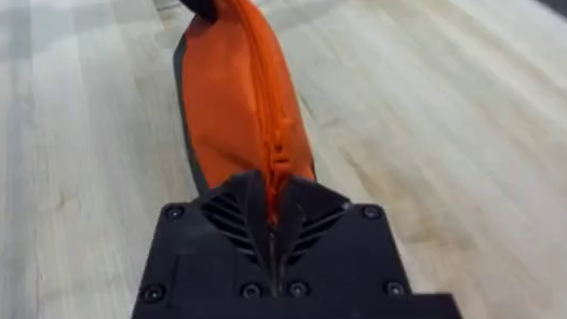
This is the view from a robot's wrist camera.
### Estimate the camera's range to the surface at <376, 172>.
30.8cm.

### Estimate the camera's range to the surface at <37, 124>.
33.8cm.

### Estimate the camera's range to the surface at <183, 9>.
45.3cm.

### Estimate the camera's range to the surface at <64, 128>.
33.5cm.

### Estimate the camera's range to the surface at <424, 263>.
26.3cm.

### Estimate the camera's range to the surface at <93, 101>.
35.7cm.

